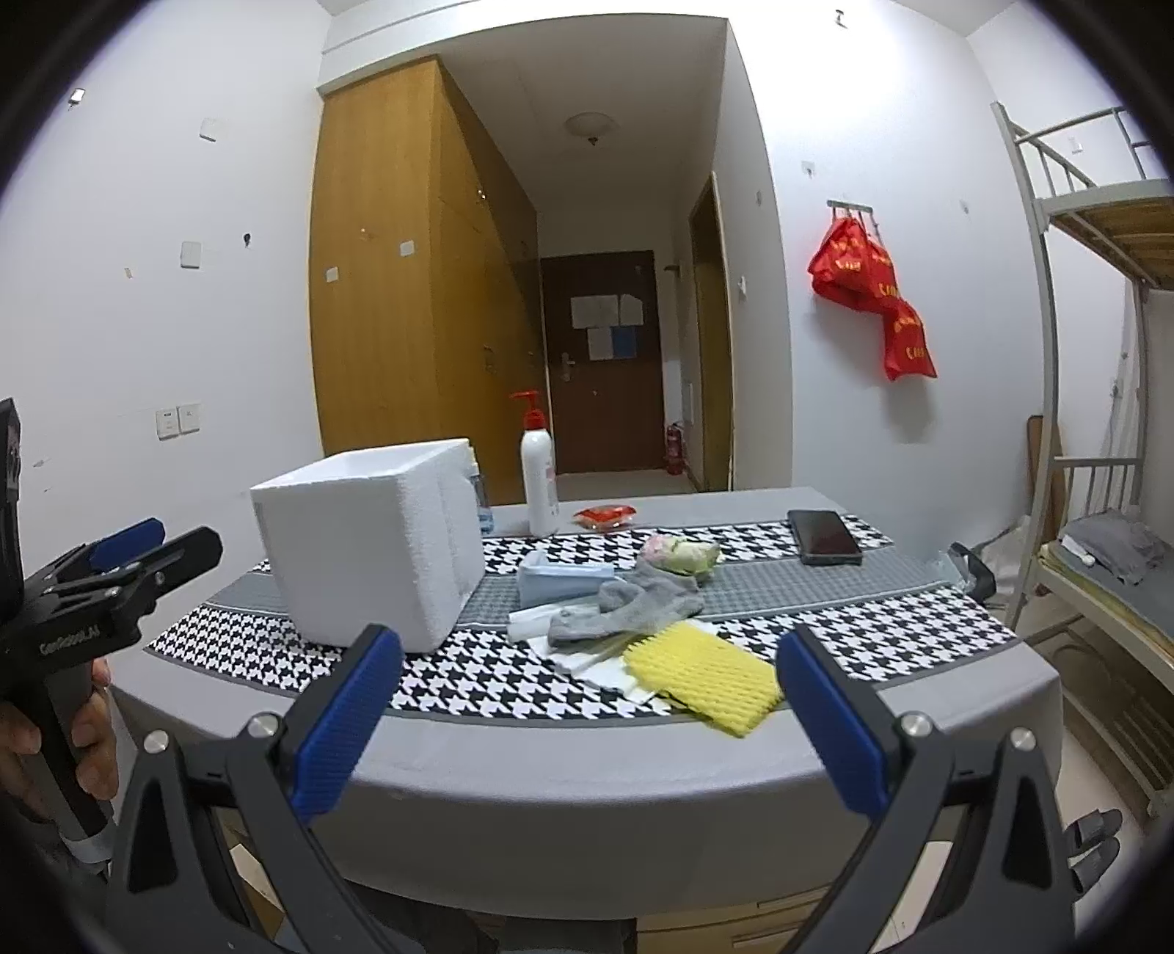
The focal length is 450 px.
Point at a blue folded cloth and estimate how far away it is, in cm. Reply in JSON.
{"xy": [560, 577], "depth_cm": 41.7}
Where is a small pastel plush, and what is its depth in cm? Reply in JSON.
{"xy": [682, 553], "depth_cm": 45.8}
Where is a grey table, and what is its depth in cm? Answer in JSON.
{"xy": [587, 792], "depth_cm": 22.0}
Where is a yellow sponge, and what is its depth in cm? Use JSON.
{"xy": [700, 674], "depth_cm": 29.7}
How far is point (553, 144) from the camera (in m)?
2.335
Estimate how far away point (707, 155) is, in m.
1.903
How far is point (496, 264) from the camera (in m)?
2.364
